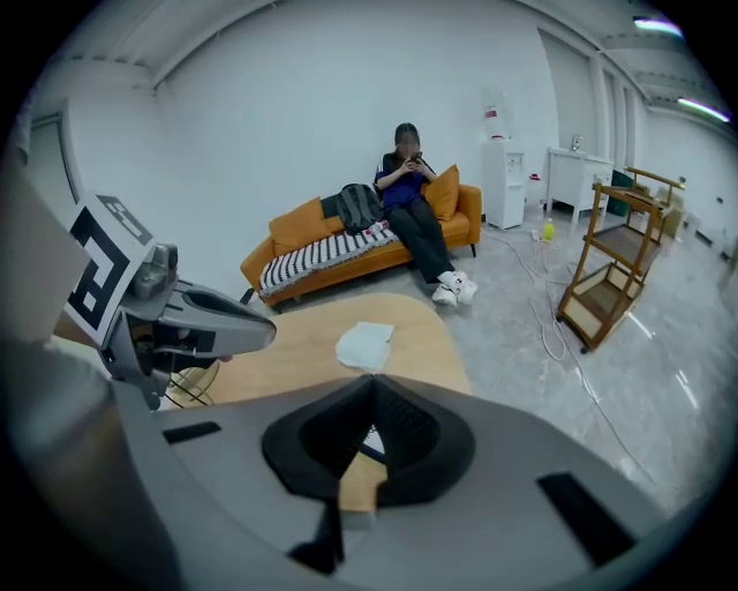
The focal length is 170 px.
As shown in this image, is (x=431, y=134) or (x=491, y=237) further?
(x=491, y=237)

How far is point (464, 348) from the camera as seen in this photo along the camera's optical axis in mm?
759

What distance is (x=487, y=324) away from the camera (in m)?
0.808

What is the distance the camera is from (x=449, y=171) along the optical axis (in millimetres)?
954

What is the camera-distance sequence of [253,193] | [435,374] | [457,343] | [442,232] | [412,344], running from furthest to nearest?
[253,193] > [442,232] > [457,343] > [412,344] > [435,374]

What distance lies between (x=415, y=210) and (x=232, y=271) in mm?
1972

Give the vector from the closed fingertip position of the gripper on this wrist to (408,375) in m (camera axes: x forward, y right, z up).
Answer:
(0.206, 0.074, -0.108)

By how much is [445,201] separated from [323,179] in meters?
1.009

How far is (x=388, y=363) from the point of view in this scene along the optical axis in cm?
34.6

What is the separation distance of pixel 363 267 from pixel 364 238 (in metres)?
0.191

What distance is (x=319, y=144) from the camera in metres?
1.131

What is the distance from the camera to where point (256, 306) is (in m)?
1.598

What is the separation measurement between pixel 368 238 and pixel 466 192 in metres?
0.708

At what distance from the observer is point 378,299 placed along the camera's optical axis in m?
0.502

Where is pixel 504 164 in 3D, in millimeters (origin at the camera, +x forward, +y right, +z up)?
(1079, 1118, 1093)

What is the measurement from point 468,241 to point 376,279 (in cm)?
74.3

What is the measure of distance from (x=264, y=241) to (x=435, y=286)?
1413 millimetres

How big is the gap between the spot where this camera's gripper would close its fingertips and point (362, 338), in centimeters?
27.5

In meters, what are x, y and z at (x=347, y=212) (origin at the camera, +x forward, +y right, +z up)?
(1.285, -0.206, 0.619)

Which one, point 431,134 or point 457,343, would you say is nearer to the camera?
point 457,343

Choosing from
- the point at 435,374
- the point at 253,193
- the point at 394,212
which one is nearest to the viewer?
the point at 435,374

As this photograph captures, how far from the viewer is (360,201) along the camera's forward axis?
1.292 metres

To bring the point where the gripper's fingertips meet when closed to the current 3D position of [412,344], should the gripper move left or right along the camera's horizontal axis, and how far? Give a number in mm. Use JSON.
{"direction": "right", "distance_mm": 90}

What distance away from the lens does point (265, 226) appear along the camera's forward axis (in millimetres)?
1451

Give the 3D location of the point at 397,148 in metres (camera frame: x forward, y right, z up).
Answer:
(1.136, 0.183, 1.131)

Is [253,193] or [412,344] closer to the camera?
[412,344]

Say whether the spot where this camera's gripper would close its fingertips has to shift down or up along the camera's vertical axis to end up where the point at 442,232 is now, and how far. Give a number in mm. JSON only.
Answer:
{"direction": "up", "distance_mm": 406}
